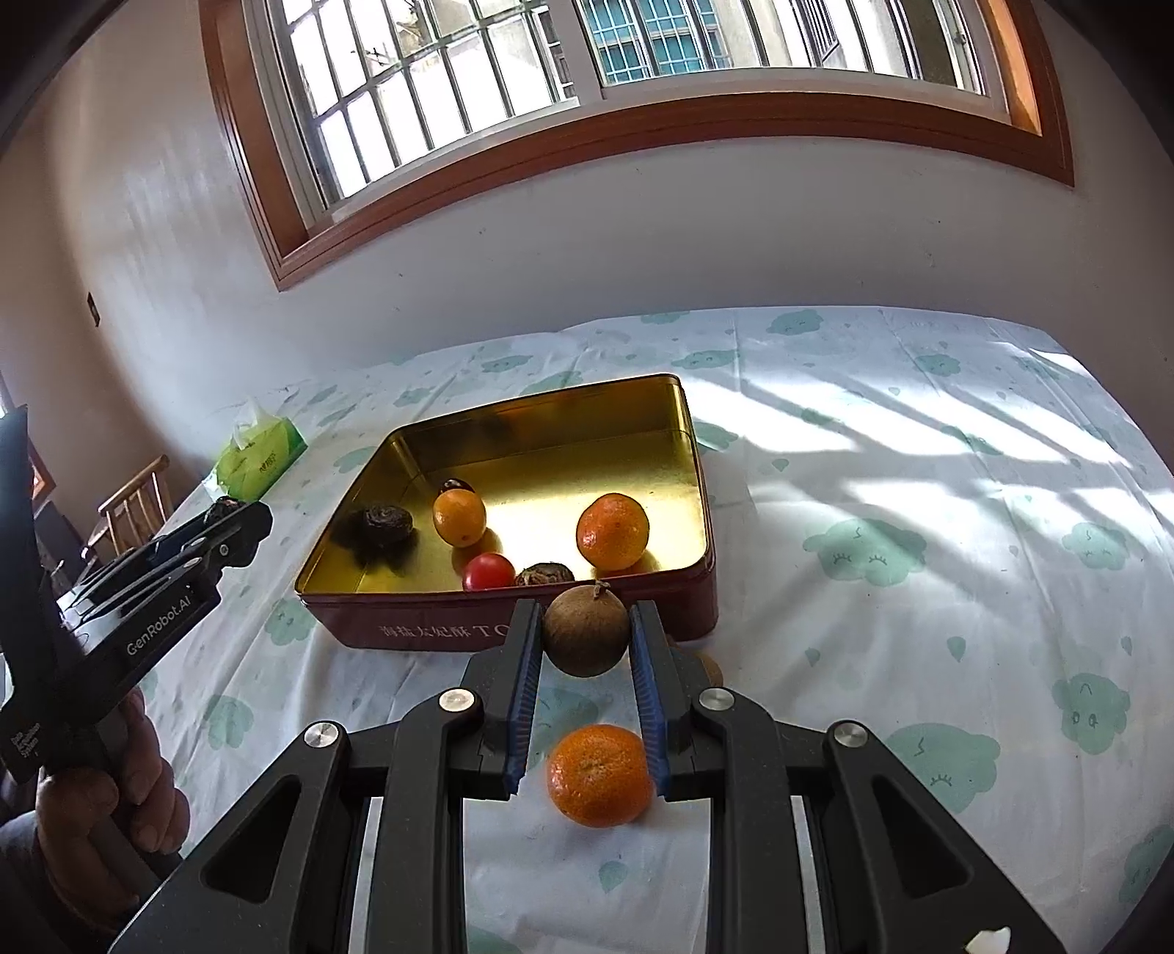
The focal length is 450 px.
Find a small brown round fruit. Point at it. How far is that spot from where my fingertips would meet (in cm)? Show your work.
Where the fingertips would meet: pixel (588, 624), depth ≈ 12.9 cm
Small brown round fruit: pixel (585, 624), depth ≈ 11.1 cm
Forward = object depth − fingertip depth = 11.1 − 12.9 = -1.8 cm
Right of the fingertips ≈ -0.1 cm
Down from the fingertips ≈ -0.5 cm
Straight-line distance = √(forward² + right² + down²) = √((-1.8)² + (-0.1)² + (-0.5)²) = 1.9 cm
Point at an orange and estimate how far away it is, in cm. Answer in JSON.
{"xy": [596, 773], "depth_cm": 13.7}
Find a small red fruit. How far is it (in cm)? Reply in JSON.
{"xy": [486, 571], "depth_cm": 23.2}
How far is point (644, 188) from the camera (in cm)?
51.3
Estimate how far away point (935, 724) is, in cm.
13.0
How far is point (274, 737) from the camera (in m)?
0.201
